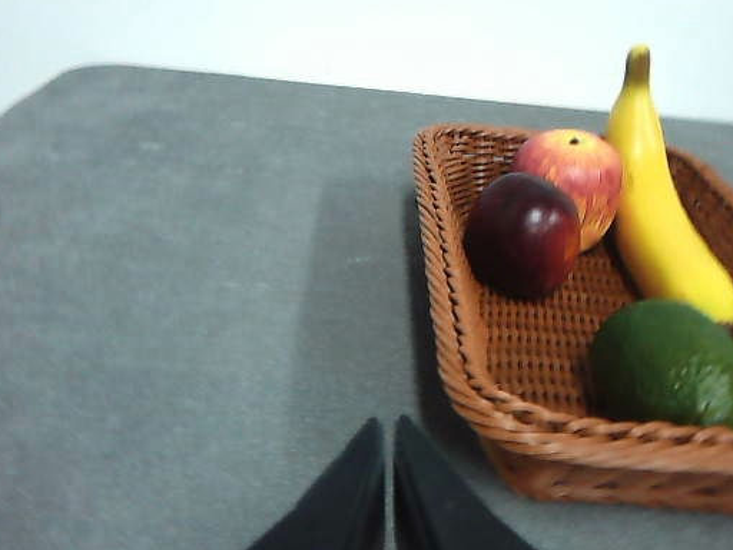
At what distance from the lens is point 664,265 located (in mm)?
340

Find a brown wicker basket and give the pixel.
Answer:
[494, 365]

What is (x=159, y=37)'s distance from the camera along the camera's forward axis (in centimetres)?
66.8

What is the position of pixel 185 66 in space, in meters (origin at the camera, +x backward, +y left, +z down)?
(-0.684, 0.187, -0.216)

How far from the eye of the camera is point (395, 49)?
2.222 ft

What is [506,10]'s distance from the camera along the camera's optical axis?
25.88 inches

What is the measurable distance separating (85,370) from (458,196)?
0.829 ft

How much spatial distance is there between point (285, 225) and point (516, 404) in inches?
9.82

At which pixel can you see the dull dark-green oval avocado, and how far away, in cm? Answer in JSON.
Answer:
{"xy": [673, 364], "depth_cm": 24.2}

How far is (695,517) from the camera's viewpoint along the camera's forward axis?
25.8 centimetres

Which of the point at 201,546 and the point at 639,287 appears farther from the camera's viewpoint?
the point at 639,287

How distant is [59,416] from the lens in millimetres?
274

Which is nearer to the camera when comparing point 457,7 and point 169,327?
point 169,327

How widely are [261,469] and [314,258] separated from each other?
6.43 inches

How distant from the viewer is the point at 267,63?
68.4 centimetres

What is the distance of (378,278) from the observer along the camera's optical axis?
1.258ft

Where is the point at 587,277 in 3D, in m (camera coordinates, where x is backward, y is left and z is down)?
(-0.387, -0.133, 0.001)

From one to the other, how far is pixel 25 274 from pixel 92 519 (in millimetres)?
170
